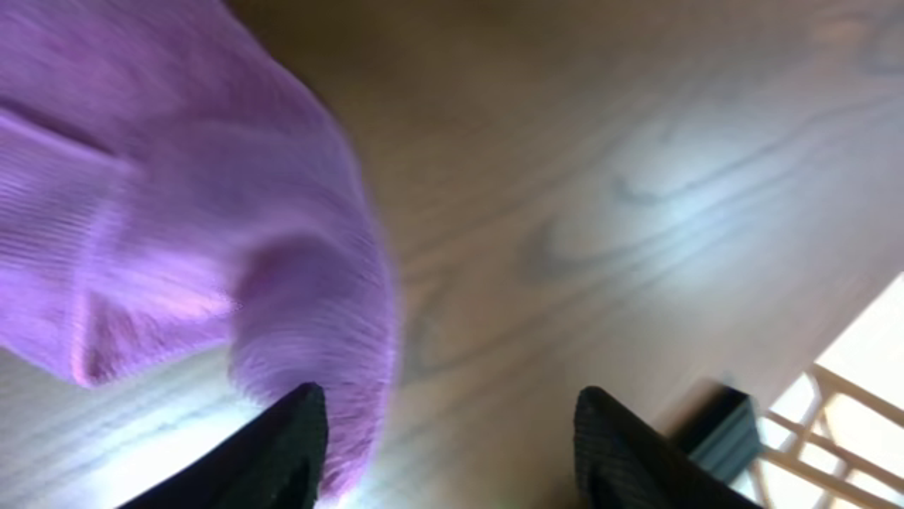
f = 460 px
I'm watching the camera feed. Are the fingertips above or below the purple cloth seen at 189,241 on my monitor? The fingertips appear below the purple cloth seen at 189,241 in the photo.
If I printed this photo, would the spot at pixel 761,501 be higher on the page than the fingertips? No.
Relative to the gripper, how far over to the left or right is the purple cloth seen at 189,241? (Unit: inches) Just about 4.0 in left.
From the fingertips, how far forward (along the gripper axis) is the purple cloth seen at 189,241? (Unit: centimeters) Approx. 9.1 cm.
